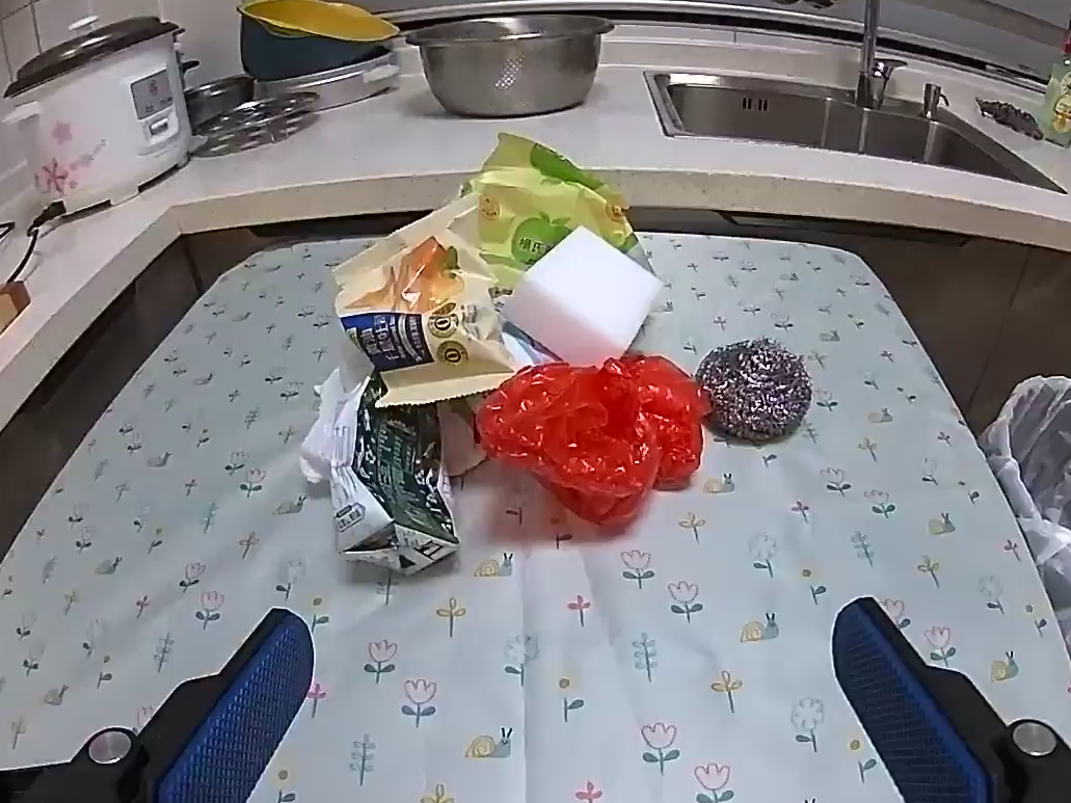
(1) The gripper's maximum opening is 8 inches. Is the yellow snack wrapper at <418, 296> narrow enough to go between the fingers?
A. No B. Yes
Solution: B.
(2) Seen from the wrist camera, is moving the red plastic bag at <614, 432> toward the rice cooker at <100, 117> a move to the right or to the left?
A. left B. right
Solution: A.
(3) Keeping the rice cooker at <100, 117> where it is, which way must the yellow snack wrapper at <418, 296> be moved to reach it, right or left?
A. left B. right
Solution: A.
(4) Does moving the yellow snack wrapper at <418, 296> to where the rice cooker at <100, 117> is mean moving it farther from the camera or closer to the camera?
A. farther B. closer
Solution: A.
(5) in the photo, does the yellow snack wrapper at <418, 296> have to go down or up to get to the red plastic bag at <614, 432>?
A. up B. down
Solution: B.
(6) Imagine the robot picked up the rice cooker at <100, 117> and placed it at the red plastic bag at <614, 432>. Would it have moved the object closer to the camera or farther from the camera?
A. closer B. farther
Solution: A.
